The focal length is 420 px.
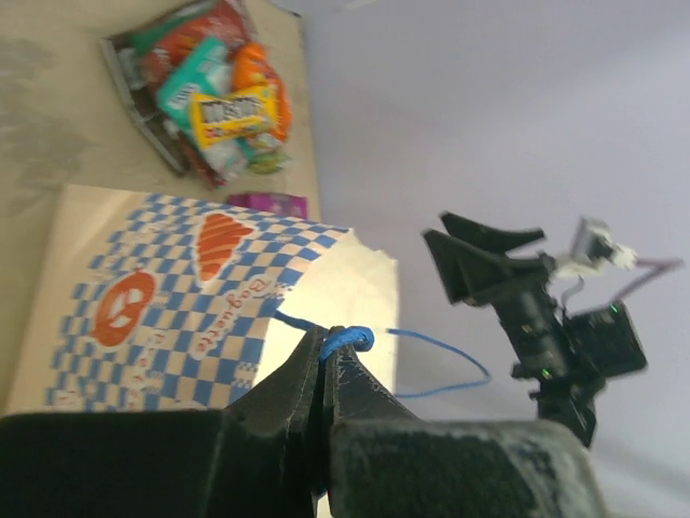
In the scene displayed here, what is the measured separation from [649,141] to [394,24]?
0.501 meters

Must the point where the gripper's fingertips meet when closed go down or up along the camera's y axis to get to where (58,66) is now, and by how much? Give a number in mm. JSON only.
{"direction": "up", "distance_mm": 227}

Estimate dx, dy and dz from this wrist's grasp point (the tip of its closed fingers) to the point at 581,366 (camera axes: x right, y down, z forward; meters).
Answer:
(0.252, 0.084, 0.290)

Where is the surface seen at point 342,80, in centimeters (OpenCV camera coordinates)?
(-1.7, -38.0, 87.2)

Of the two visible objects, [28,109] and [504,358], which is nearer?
[28,109]

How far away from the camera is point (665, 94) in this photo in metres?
0.641

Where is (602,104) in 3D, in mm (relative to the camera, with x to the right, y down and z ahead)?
(414, -261, 682)

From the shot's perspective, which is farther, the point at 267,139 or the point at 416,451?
the point at 267,139

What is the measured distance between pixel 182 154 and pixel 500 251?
418mm

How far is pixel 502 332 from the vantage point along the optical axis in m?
0.831

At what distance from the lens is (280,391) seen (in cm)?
8.6

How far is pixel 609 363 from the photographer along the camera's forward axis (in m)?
0.426

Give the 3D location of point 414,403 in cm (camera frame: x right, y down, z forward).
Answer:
(14.5, 31.7, 94.6)

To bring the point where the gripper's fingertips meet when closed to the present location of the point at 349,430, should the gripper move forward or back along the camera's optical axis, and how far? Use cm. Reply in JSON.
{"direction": "back", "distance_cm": 11.6}

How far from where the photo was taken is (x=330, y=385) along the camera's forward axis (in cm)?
8.9

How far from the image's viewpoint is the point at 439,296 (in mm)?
871

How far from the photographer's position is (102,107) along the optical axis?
469mm

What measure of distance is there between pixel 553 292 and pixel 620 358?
350mm

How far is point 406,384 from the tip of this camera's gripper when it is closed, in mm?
852

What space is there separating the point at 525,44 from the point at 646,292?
473 millimetres

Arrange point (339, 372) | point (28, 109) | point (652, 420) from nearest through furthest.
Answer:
1. point (339, 372)
2. point (28, 109)
3. point (652, 420)

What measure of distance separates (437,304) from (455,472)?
0.868 metres

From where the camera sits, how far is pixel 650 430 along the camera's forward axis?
2.421 feet

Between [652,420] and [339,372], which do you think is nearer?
[339,372]

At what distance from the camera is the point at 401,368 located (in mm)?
947

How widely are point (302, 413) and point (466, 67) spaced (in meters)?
0.825

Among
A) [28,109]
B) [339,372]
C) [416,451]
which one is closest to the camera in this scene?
[416,451]
